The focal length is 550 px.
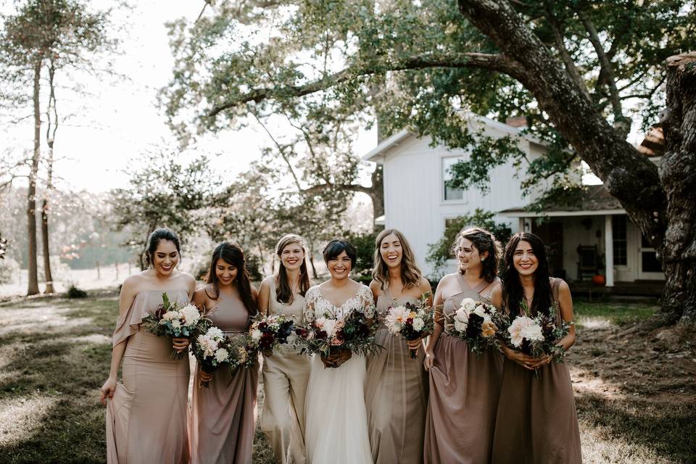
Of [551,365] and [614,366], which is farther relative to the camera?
[614,366]

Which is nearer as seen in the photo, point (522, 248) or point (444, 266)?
point (522, 248)

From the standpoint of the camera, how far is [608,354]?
31.9ft

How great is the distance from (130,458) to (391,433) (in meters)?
2.31

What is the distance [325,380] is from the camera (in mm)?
5270

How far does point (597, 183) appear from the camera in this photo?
23047 millimetres

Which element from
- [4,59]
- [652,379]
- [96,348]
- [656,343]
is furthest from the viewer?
[4,59]

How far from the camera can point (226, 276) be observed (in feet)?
17.2

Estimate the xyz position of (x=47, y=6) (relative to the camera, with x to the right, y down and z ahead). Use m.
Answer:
(-9.53, -7.14, 17.33)

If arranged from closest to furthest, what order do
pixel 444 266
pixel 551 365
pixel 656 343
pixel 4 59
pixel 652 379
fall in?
pixel 551 365 → pixel 652 379 → pixel 656 343 → pixel 4 59 → pixel 444 266

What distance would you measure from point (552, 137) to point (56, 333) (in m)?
13.7

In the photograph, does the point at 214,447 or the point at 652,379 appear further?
the point at 652,379

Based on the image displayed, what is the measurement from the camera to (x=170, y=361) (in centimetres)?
500

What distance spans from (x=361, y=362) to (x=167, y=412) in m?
1.83

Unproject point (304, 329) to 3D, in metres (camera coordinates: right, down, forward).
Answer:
(-0.39, 0.87, 4.86)

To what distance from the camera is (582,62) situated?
53.5ft

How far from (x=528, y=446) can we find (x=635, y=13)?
12504 millimetres

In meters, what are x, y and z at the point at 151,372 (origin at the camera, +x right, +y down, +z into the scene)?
(-1.77, 1.26, 4.90)

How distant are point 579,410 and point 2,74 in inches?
780

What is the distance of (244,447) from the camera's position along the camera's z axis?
5.10 metres

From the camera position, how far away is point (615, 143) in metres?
10.4

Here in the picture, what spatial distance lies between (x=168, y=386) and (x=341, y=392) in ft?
5.19

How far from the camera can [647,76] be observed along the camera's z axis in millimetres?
16453
